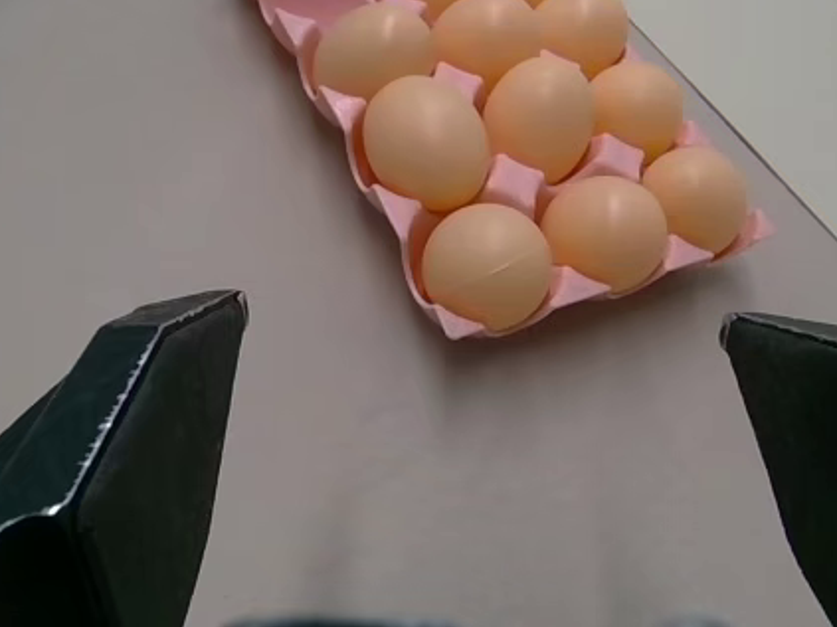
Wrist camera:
Please check if the egg @ (487, 258)'s width goes beyond 20 millimetres.
Answer: Yes.
